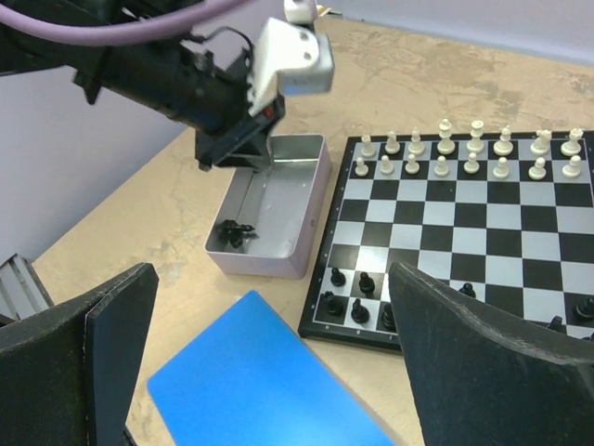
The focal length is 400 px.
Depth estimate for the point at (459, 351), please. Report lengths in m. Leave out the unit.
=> 0.095
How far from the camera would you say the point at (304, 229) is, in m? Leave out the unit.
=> 0.462
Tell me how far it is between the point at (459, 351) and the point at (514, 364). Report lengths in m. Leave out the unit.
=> 0.022
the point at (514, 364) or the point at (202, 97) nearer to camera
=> point at (514, 364)
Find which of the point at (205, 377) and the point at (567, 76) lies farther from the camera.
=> point at (567, 76)
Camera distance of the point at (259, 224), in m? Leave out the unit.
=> 0.530
